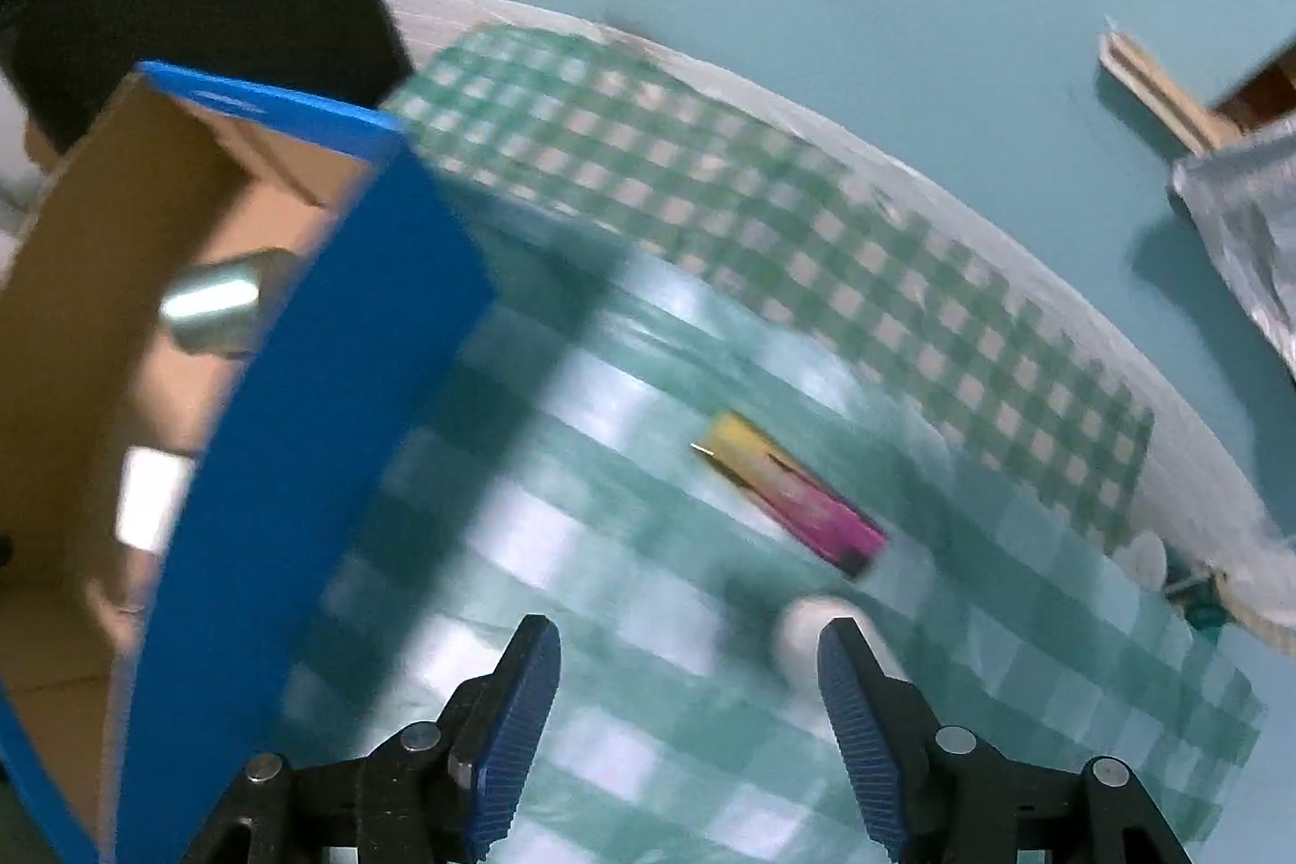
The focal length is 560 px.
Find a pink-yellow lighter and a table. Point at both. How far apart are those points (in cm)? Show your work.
Pink-yellow lighter: pixel (789, 498), depth ≈ 20.2 cm
Table: pixel (621, 811), depth ≈ 19.6 cm
Gap in the image plane ≈ 14.0 cm
Depth gap = 20.2 − 19.6 = 0.6 cm
Straight-line distance = √(gap in the image plane² + depth gap²) = √(14.0² + 0.6²) = 14.0 cm
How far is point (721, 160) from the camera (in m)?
0.57
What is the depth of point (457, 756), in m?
0.07
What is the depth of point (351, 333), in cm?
13.6
